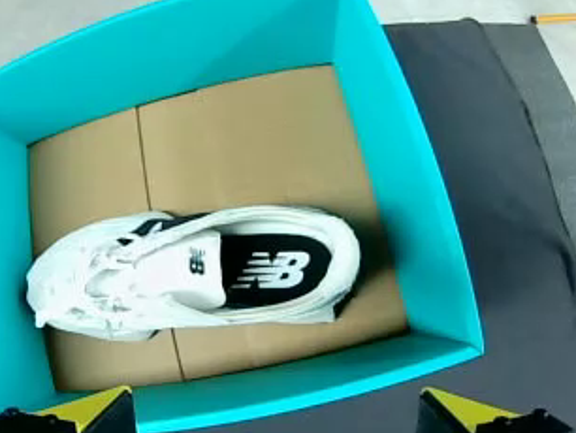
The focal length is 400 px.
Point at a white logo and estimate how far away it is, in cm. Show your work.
Pixel: (279, 272)
Edge pixels: (243, 271), (304, 271)
Size in pixels = 304 - 243 = 61 px
True size ≈ 4.7 cm
Distance = focal length · true size / size in pixels = 400 · 4.7 / 61 = 30.8 cm
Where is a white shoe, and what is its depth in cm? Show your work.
Pixel: (125, 277)
Edge pixels: (187, 217), (198, 325)
Size in pixels = √((198 - 187)² + (325 - 217)²) = 109 px
True size ≈ 7.5 cm
Distance = focal length · true size / size in pixels = 400 · 7.5 / 109 = 27.5 cm
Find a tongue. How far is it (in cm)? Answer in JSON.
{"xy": [183, 272], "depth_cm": 26.3}
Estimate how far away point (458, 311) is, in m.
0.225
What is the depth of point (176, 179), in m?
0.368
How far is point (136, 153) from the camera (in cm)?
37.3
